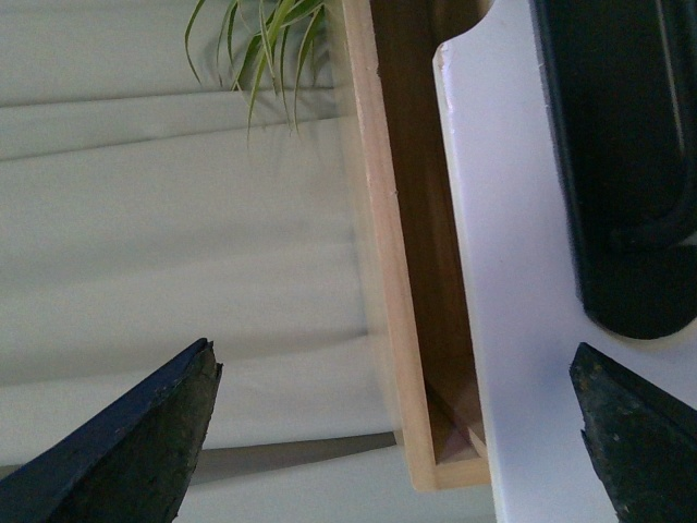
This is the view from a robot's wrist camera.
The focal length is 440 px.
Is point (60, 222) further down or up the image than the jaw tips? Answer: up
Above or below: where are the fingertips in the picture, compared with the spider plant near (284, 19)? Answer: below
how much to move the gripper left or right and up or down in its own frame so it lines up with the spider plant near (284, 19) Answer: left by 6.9 centimetres, up by 6.6 centimetres
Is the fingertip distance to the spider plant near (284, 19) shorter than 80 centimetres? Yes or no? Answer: yes
